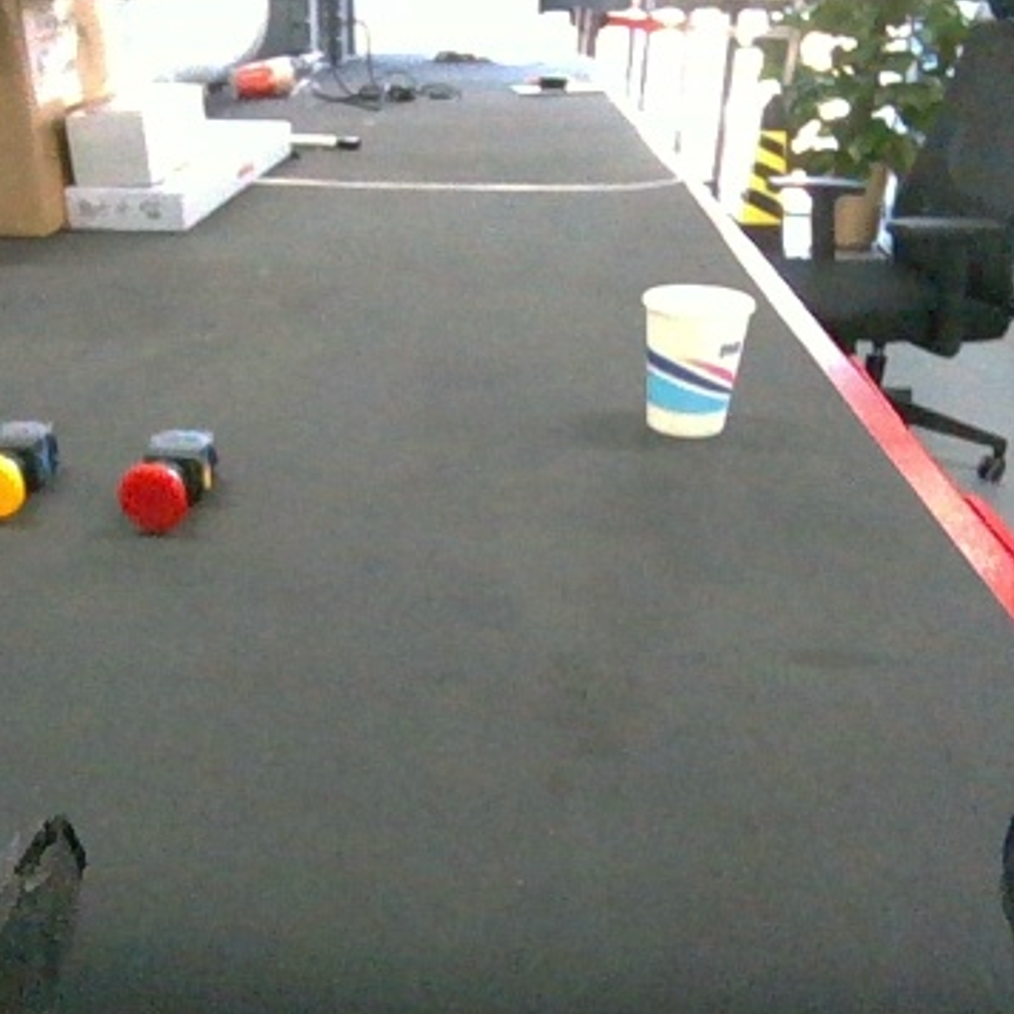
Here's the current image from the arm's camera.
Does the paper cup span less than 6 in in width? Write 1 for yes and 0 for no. 1
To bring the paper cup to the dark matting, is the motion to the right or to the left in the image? left
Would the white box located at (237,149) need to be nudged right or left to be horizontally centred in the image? right
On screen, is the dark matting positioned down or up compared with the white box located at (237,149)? down
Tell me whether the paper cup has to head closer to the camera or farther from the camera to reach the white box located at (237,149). farther
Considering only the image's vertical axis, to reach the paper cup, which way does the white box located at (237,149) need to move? down
